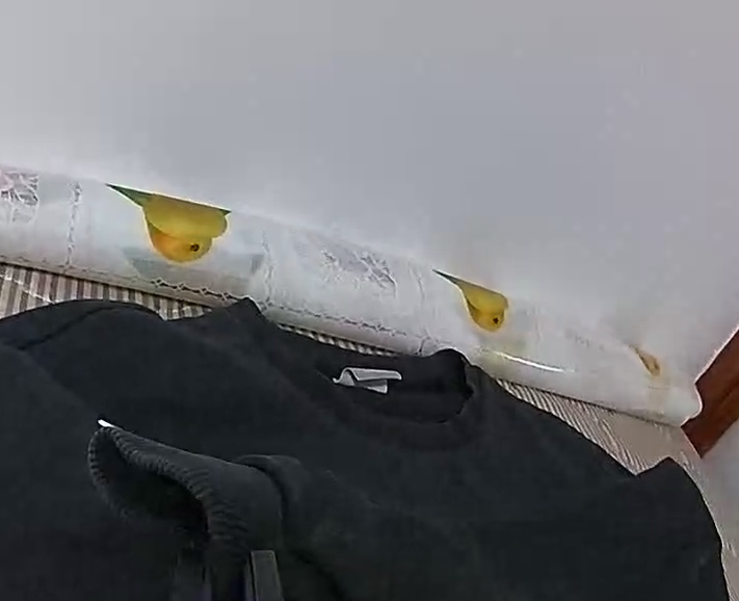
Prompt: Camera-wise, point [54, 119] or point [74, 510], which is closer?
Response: point [74, 510]

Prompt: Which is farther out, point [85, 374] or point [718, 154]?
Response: point [718, 154]

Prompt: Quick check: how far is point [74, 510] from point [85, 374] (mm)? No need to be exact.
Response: 88

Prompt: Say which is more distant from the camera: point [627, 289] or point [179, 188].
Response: point [627, 289]

